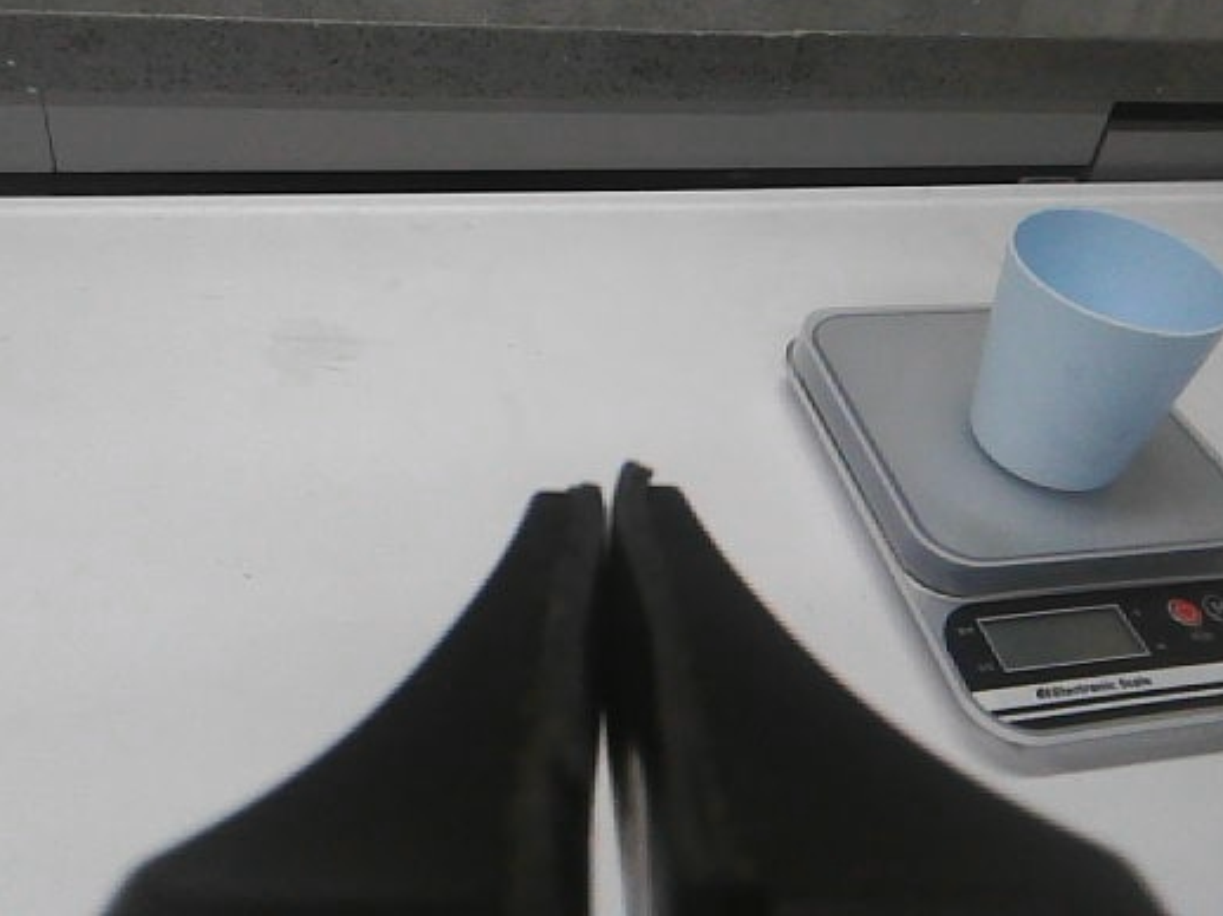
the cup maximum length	0.10 metres
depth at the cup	0.43 metres
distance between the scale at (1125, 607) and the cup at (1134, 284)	0.12 metres
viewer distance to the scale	0.40 metres
